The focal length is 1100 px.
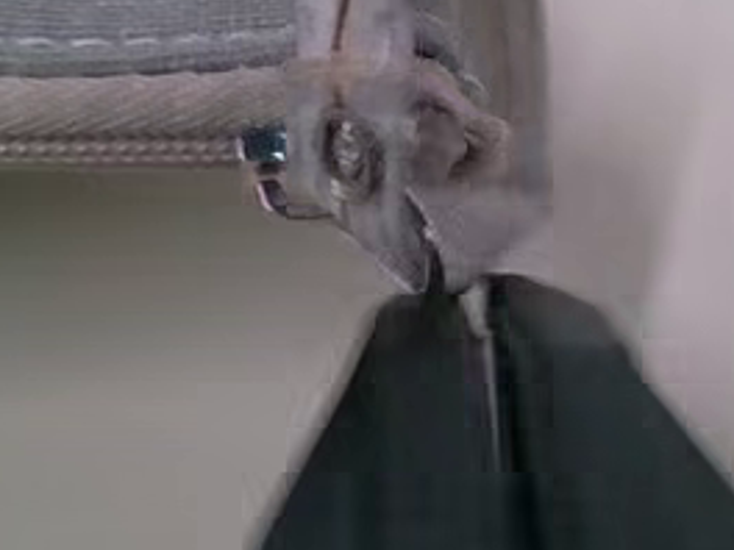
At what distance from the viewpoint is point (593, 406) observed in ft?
0.234

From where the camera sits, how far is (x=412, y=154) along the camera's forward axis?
97mm

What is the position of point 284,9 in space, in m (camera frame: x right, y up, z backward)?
(-0.008, 0.025, -0.101)

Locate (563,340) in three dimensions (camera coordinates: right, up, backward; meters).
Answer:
(0.014, -0.005, -0.080)

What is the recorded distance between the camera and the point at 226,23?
3.93 inches

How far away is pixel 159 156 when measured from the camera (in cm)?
10.0

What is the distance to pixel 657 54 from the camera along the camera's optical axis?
150mm

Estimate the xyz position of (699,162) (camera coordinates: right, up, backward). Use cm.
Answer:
(4.2, 1.4, -13.9)

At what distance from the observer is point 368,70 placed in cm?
8.8

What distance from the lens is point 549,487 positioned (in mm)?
65

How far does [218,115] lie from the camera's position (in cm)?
9.8

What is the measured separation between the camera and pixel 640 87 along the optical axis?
0.146m
